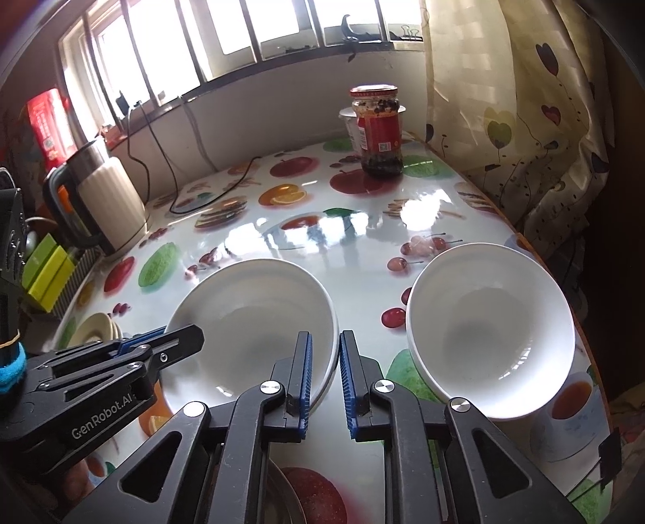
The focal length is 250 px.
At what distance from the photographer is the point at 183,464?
0.041 metres

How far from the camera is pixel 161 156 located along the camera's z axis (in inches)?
19.58

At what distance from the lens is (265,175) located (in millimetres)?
443

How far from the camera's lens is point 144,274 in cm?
31.3

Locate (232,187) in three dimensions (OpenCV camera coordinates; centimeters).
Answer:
(-17.2, -16.6, 43.3)

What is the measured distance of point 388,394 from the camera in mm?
73

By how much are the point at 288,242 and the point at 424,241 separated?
0.151m

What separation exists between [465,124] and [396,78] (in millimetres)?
200

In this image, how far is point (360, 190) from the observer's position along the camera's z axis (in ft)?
1.087

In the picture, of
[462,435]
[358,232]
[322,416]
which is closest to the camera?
[462,435]

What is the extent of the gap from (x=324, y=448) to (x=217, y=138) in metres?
0.625

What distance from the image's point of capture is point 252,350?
161 millimetres

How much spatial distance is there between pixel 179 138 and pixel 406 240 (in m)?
0.585

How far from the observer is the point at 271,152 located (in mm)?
534

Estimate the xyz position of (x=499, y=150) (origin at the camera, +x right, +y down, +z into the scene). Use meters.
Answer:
(0.319, -0.221, 0.320)

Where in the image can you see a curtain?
(524, 141)

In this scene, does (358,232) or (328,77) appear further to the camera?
(328,77)

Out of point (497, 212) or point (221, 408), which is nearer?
point (221, 408)
